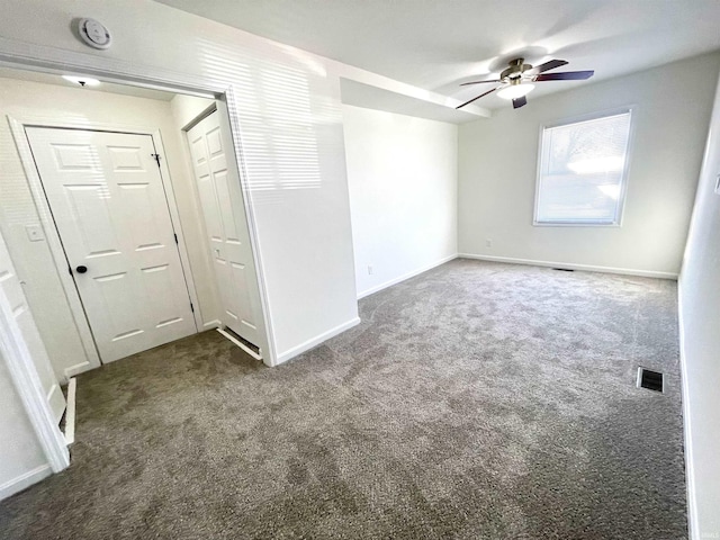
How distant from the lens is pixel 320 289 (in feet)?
8.79

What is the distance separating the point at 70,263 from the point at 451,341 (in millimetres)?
3480

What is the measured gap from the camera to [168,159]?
285 centimetres

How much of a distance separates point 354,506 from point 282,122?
2542 mm

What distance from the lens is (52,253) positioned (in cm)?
231

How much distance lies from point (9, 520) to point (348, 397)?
1.76m

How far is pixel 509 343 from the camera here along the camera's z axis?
2508 mm

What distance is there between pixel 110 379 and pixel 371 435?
2.37 meters

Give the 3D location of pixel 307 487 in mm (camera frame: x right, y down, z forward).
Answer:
(-261, 1084, 1375)

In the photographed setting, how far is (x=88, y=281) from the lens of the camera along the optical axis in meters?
2.52

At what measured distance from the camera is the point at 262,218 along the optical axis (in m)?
2.19

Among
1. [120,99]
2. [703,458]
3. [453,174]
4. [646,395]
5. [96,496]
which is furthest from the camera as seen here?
[453,174]

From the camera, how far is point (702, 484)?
3.49ft

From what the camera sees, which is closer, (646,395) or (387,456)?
(387,456)

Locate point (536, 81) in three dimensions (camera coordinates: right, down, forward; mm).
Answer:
(1738, -1860, 2725)

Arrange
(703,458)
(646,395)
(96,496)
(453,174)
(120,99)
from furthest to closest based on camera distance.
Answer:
(453,174), (120,99), (646,395), (96,496), (703,458)

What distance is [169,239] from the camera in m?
2.95

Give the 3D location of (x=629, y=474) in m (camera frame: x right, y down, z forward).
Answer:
(1.29, 0.98, 1.32)

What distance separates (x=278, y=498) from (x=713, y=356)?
207 centimetres

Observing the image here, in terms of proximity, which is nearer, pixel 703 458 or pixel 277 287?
pixel 703 458

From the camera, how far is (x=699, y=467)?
3.75 ft

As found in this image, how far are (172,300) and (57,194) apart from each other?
1.30m
